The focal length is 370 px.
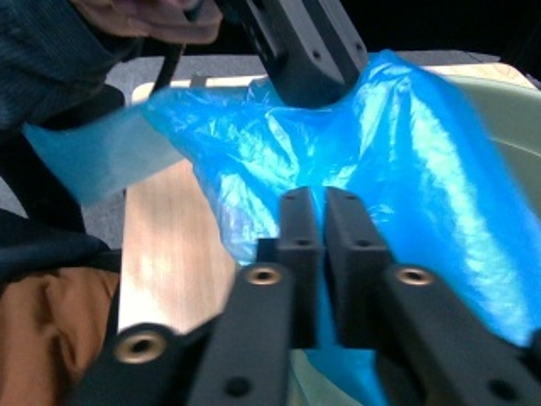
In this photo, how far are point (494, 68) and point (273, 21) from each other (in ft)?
2.001

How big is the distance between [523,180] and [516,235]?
0.428 feet

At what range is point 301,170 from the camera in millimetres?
152

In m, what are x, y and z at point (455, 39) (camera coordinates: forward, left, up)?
(1.298, -0.667, 0.588)

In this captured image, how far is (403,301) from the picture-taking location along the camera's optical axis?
64 millimetres

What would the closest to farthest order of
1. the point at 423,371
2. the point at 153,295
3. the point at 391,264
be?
the point at 423,371 → the point at 391,264 → the point at 153,295

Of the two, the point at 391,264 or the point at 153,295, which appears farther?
the point at 153,295

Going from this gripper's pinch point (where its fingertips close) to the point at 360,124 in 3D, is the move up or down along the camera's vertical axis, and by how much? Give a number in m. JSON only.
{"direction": "up", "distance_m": 0.039}

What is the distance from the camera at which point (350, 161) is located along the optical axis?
0.150m

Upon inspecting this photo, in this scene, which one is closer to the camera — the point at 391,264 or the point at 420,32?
the point at 391,264

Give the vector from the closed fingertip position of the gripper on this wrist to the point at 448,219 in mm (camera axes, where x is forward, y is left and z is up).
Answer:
(12, -49, 1)

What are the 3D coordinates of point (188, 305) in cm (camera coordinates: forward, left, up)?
(31.5, 7.0, -8.7)

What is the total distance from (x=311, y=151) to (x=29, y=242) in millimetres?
376

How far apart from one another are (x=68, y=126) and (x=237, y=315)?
1.182ft

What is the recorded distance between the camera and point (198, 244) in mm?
353

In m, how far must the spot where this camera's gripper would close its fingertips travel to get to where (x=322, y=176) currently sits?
0.043

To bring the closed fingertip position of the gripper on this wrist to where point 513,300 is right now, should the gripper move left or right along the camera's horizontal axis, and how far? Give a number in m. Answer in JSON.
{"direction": "right", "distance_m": 0.055}

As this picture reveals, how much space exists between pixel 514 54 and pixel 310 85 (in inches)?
60.83

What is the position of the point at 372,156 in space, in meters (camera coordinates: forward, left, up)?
(0.146, -0.041, 0.019)

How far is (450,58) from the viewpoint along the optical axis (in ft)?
4.268

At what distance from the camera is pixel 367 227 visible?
8.5 cm

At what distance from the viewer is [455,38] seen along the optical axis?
1.294 m

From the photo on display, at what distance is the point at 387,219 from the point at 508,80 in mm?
574

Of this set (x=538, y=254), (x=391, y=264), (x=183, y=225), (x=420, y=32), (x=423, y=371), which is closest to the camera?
(x=423, y=371)

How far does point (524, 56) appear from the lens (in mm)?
1285

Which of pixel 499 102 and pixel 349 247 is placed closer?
pixel 349 247

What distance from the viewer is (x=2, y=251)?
0.356 meters
